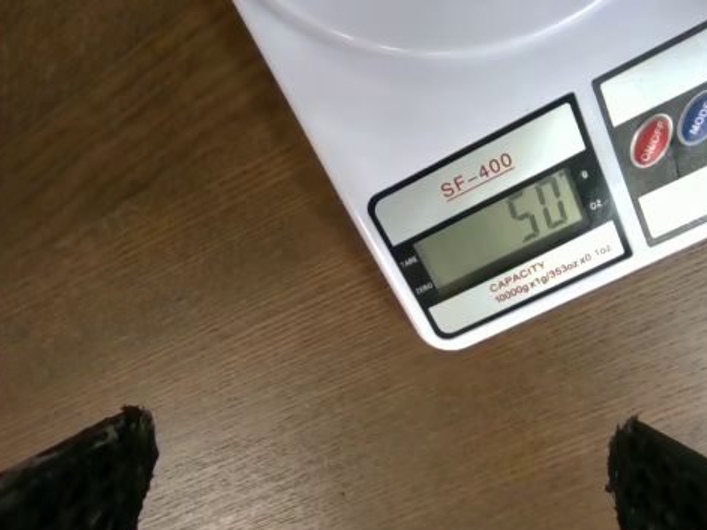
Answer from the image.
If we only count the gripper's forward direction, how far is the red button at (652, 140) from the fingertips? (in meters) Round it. 0.08 m.
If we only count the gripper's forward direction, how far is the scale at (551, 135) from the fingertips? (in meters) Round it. 0.07 m.
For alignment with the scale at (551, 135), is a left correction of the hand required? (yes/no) no
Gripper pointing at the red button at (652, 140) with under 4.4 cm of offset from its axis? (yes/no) no
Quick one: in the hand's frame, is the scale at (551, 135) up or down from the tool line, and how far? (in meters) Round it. 0.05 m up.
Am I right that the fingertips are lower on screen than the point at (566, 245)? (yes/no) Yes.
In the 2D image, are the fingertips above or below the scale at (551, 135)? Below.
